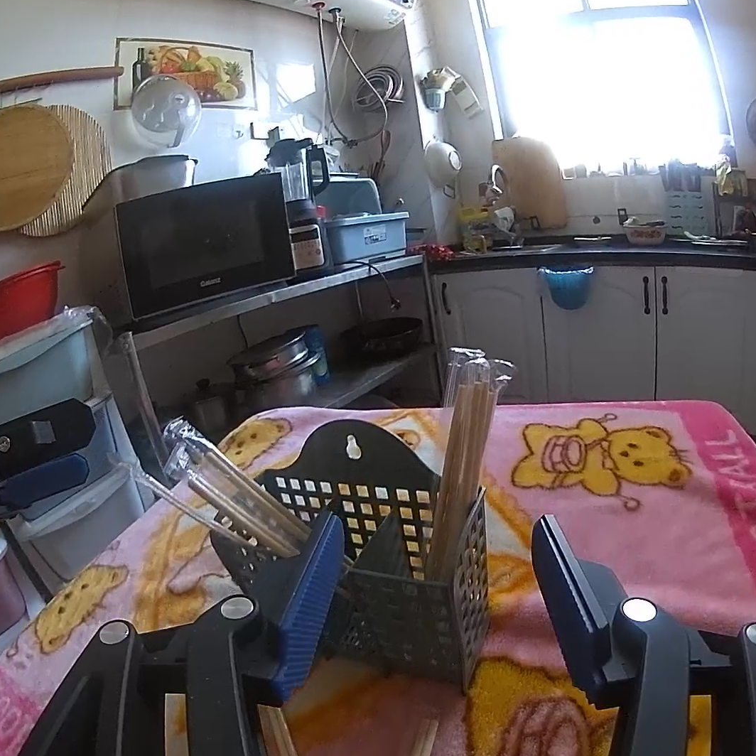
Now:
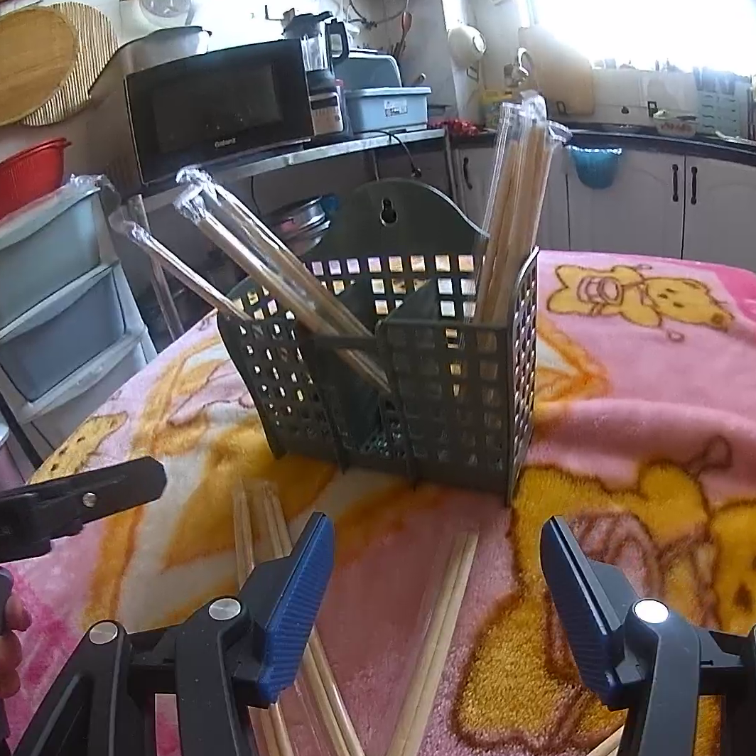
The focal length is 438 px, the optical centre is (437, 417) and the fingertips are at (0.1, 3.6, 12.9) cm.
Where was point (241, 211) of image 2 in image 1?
[223, 460]
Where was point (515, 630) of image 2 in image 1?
out of view
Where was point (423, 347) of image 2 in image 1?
[385, 590]
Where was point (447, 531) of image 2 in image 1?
[413, 716]
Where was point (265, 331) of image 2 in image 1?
[250, 554]
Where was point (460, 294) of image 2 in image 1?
[419, 520]
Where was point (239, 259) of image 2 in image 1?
[223, 510]
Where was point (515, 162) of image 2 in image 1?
[463, 409]
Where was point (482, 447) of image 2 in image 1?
[439, 655]
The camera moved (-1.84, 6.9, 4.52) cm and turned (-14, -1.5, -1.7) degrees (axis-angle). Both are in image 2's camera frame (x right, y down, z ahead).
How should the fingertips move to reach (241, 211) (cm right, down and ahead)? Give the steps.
In image 1: (223, 460)
Lens distortion: too large to triangulate
Depth ≈ 18.5 cm
Right of the camera ≈ -9.7 cm
Down from the camera ≈ -10.3 cm
Offset = (right, down, depth) - fingertips = (-9.7, -10.3, 18.5) - (0.1, 3.6, 12.9) = (-9.8, -13.9, 5.6) cm
Between the fingers? no
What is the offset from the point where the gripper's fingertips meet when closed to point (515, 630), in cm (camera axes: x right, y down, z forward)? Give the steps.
In image 1: out of view, so can't triangulate
Depth ≈ 17.5 cm
Right of the camera ≈ 3.5 cm
Down from the camera ≈ 9.5 cm
Offset = (right, down, depth) - fingertips = (3.5, 9.5, 17.5) - (0.1, 3.6, 12.9) = (3.4, 5.9, 4.6) cm
Between the fingers? no
